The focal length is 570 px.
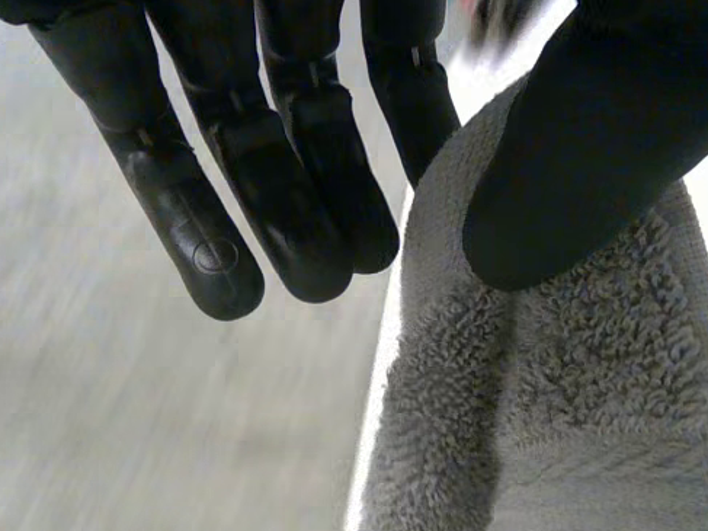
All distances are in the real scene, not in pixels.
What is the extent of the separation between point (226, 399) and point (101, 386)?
0.117 meters

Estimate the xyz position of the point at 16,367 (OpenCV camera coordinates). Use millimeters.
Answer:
(-302, 92, 518)

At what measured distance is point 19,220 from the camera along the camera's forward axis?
595 mm

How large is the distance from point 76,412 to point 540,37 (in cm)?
55.4

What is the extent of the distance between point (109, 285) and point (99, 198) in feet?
0.365

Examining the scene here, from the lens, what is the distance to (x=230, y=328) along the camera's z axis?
0.623 meters

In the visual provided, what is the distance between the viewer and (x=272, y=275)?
2.236 feet

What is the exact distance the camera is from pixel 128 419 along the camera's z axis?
0.531 m

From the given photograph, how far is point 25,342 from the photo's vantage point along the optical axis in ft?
1.746

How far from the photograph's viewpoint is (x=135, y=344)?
57.2cm

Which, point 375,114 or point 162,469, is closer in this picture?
point 162,469

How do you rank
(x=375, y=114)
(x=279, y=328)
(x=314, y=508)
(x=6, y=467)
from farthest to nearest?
(x=375, y=114) > (x=279, y=328) > (x=314, y=508) > (x=6, y=467)

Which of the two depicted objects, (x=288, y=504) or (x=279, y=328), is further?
(x=279, y=328)

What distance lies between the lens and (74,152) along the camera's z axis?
66.5 centimetres

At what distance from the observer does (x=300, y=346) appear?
0.645 meters

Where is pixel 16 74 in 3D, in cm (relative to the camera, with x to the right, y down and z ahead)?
(-39.2, -22.1, 69.2)

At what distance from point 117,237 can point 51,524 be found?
0.961 feet

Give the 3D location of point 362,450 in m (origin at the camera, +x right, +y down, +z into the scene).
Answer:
(0.009, 0.188, 0.569)

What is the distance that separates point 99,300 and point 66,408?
0.114 metres

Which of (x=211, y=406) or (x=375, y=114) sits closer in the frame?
(x=211, y=406)

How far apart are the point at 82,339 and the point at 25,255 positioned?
0.106m

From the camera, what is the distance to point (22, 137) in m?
0.648

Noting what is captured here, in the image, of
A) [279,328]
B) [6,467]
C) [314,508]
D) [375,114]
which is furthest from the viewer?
[375,114]
